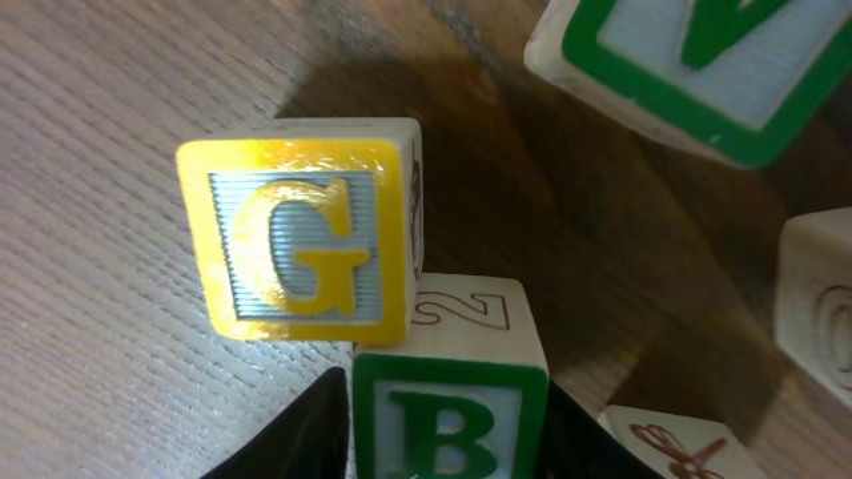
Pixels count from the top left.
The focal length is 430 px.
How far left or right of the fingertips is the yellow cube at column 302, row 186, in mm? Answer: left: 15
